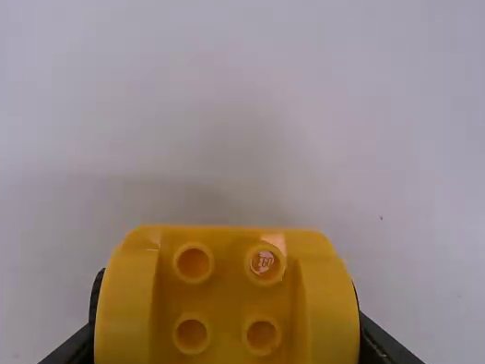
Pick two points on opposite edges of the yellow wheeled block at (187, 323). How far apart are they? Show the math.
Physical span: about 5.3 cm
Edges: (96, 323), (358, 323)
Span in the image = 358 - 96 = 262 px
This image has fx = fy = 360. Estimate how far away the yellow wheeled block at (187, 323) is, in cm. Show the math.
Depth = focal length * physical span / span in the image = 360 * 5.3 / 262 = 7.3 cm
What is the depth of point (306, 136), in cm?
11.4
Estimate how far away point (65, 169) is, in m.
0.12
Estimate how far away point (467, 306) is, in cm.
12.1
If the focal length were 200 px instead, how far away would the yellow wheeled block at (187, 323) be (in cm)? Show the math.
Depth = focal length * physical span / span in the image = 200 * 5.3 / 262 = 4.0 cm
